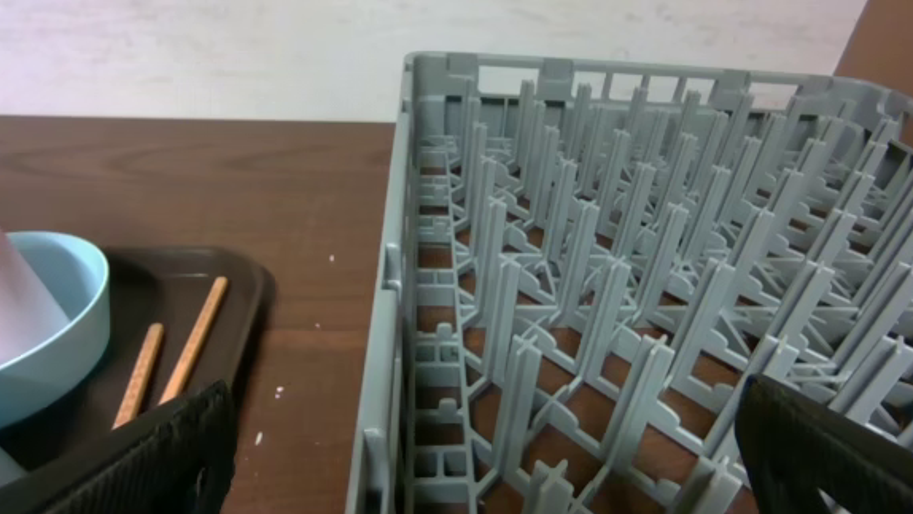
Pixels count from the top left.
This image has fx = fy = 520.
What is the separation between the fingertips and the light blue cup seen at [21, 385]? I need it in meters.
0.254m.
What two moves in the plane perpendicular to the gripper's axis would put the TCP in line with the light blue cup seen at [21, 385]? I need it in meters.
Left by 0.209m; down by 0.091m.
